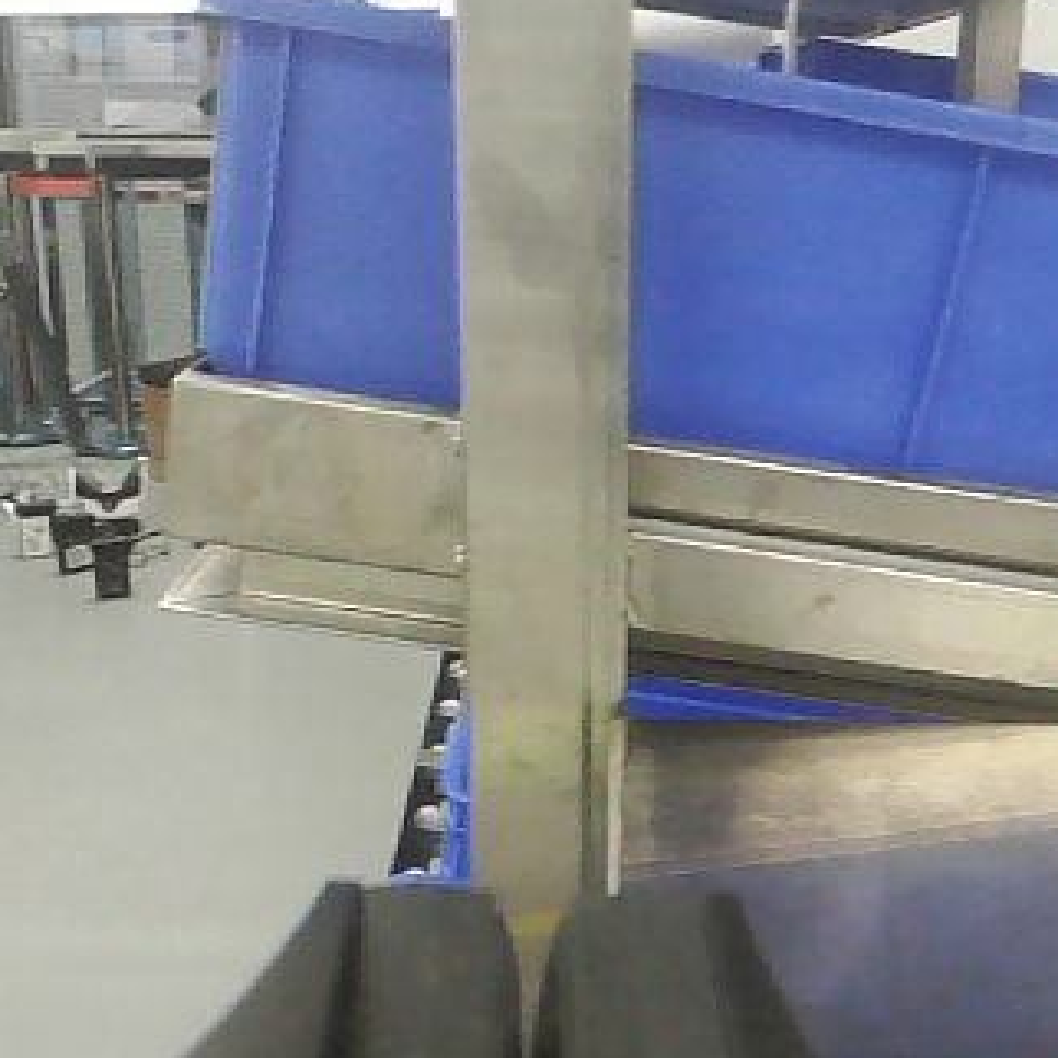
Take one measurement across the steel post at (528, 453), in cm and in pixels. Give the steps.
True size ≈ 6.2 cm
Opposite edges: (461, 453), (625, 453)
Size in pixels = 625 - 461 = 164 px
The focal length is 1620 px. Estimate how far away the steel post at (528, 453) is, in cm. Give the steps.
Distance = focal length · true size / size in pixels = 1620 · 6.2 / 164 = 61.2 cm
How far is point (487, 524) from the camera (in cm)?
62.2
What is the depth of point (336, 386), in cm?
69.8
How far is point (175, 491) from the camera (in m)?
0.677
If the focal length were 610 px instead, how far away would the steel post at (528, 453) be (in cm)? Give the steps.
Distance = focal length · true size / size in pixels = 610 · 6.2 / 164 = 23.1 cm
